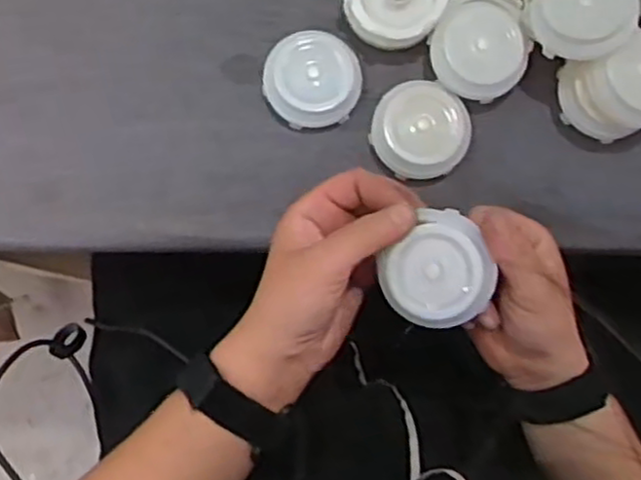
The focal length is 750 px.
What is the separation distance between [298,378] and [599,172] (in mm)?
238

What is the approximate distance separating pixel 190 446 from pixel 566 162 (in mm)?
286

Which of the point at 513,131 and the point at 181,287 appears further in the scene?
the point at 181,287

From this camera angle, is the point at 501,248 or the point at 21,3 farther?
the point at 21,3

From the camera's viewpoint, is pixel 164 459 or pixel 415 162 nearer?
pixel 164 459

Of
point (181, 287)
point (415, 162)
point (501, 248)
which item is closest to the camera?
point (501, 248)

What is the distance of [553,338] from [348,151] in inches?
6.55

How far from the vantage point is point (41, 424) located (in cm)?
113.2

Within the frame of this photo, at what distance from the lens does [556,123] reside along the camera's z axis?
0.467 meters

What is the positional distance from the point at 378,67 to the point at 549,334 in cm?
19.5

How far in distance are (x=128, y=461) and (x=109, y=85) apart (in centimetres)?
21.9

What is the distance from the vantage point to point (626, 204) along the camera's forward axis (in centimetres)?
47.7

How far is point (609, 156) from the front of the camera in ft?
1.548

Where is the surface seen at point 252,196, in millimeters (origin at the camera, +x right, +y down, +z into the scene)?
(-40, -26, 447)

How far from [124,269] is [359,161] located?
0.221 m

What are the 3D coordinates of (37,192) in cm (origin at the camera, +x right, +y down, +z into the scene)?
(-16.7, -2.8, 44.5)

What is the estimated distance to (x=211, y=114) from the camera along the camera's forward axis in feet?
1.498

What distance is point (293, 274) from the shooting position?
371mm

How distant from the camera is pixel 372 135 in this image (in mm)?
456

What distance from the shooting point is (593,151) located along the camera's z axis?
1.549 feet

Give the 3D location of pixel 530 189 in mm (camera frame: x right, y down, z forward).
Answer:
(135, -32, 476)

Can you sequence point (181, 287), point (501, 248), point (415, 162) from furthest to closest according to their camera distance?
point (181, 287)
point (415, 162)
point (501, 248)

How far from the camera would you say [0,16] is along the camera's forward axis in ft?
1.485
